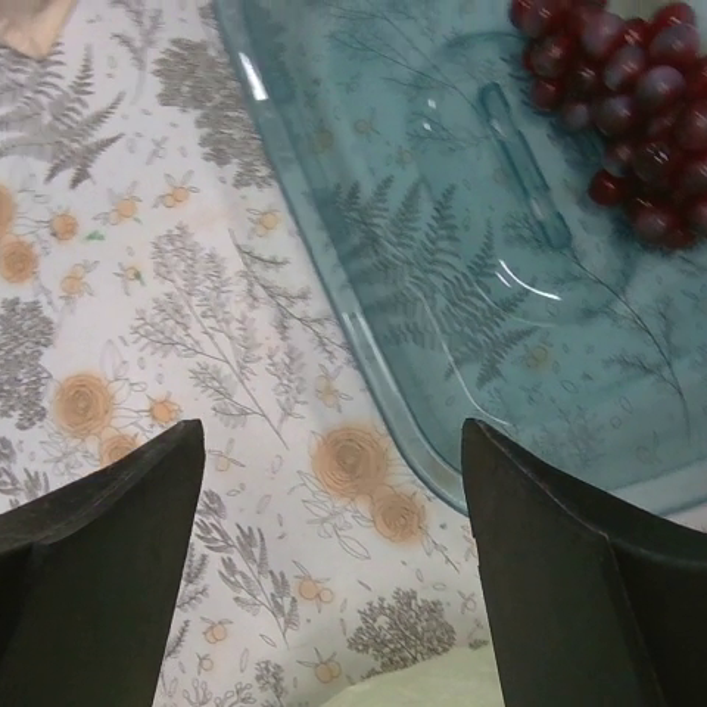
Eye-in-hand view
How far does the hand have to reach forward to get level with the tote seen at (27, 25)? I need it in centimetres. Format: JSON
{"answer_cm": 33.8}
Horizontally speaking, is the tote seen at (27, 25) right of the tool tip? Format: JSON
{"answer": false}
